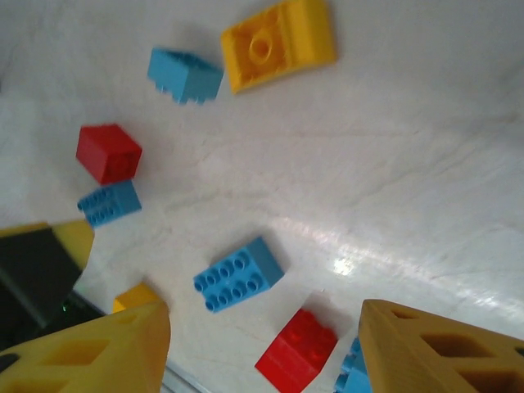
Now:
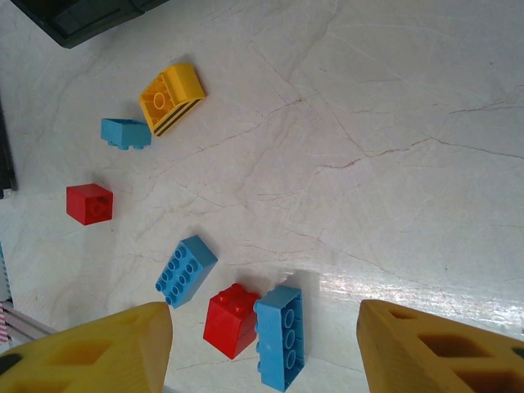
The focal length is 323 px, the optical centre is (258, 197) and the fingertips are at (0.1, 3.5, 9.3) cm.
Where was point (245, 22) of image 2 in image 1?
out of view
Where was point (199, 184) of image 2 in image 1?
[283, 178]
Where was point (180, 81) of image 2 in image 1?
[308, 29]
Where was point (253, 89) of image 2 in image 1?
[427, 75]
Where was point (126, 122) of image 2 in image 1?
[191, 62]
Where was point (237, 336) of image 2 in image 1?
[306, 384]
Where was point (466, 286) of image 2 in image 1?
out of view
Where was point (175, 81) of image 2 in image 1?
[299, 27]
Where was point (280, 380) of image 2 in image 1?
out of view
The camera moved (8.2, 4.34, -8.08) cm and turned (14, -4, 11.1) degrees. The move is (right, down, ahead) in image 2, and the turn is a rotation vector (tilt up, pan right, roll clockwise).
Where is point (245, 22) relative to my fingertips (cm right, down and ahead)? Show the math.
Match in image 1: out of view, so can't triangulate
Depth by eye ~ 22.6 cm
Right of the camera ~ -0.9 cm
Down from the camera ~ -12.4 cm
Offset = (right, down, depth) - fingertips = (-0.9, -12.4, 22.6) - (0.1, 3.5, 9.3) = (-1.0, -15.9, 13.3) cm
Would the fingertips close on that exact spot? no
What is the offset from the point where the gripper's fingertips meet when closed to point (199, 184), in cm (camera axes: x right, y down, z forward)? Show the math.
Match in image 1: (283, 178)
Lens distortion: small
With the camera's turn undone = (283, 178) rotated by (-14, 4, -11.1) degrees = (310, 250)
Parallax in x = 310 - 199 = 111 px
Pixels from centre = 310 - 258 = 52 px
Depth = (focal length * move right - pixels from centre * move ahead) / parallax = (323 * 8.2 - 52 * (-8.08)) / 111 = (2648.6 - (-420.16)) / 111 = 3068.76 / 111 = 27.6 cm
Right of the camera = (x - centre x) * depth / focal length = (199 - 258) * 27.6 / 323 = -5.0 cm
Down from the camera = (y - centre y) * depth / focal length = (184 - 197) * 27.6 / 323 = -1.1 cm
Offset = (right, down, depth) - fingertips = (-5.0, -1.1, 27.6) - (0.1, 3.5, 9.3) = (-5.1, -4.6, 18.3) cm
Would the fingertips close on that exact spot? no
